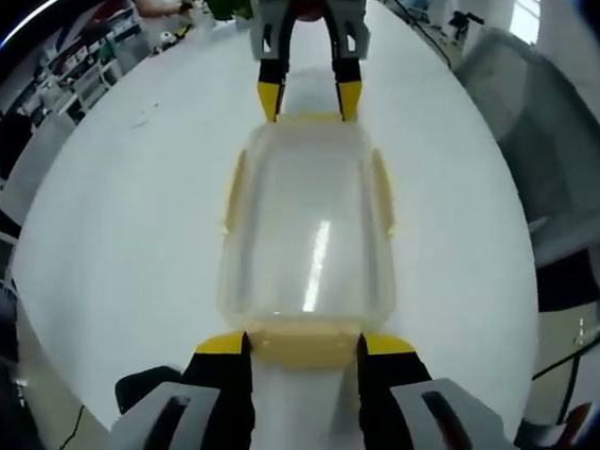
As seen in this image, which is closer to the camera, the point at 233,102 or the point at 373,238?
the point at 373,238

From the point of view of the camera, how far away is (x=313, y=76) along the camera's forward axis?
30.2cm

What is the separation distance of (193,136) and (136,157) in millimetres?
108

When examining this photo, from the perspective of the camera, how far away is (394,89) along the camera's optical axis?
0.900ft

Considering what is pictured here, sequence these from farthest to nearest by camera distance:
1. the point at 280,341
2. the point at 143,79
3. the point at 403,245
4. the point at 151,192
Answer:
1. the point at 143,79
2. the point at 151,192
3. the point at 403,245
4. the point at 280,341

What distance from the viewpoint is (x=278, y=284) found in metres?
0.164

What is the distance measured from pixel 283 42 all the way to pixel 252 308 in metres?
0.218

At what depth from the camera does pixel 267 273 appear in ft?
0.555

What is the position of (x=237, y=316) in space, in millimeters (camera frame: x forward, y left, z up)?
(157, 48, -70)

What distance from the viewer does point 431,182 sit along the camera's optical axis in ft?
0.640

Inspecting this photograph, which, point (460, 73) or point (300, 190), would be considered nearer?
point (300, 190)

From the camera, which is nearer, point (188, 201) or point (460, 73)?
point (188, 201)

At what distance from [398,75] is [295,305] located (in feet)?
1.261

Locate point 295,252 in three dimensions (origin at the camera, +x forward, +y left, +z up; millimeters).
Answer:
(175, 4, -21)

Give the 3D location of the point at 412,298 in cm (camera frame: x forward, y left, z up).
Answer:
(15.1, -8.6, -5.6)

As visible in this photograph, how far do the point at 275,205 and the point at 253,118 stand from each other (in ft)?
0.461

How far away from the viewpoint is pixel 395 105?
0.835ft

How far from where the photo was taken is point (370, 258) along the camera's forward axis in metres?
0.167

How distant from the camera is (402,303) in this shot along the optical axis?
0.493ft

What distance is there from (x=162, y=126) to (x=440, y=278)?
0.414m

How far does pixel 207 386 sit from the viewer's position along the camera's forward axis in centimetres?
5.6

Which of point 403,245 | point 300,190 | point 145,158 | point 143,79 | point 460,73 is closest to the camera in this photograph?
point 403,245

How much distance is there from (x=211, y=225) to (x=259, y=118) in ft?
0.499
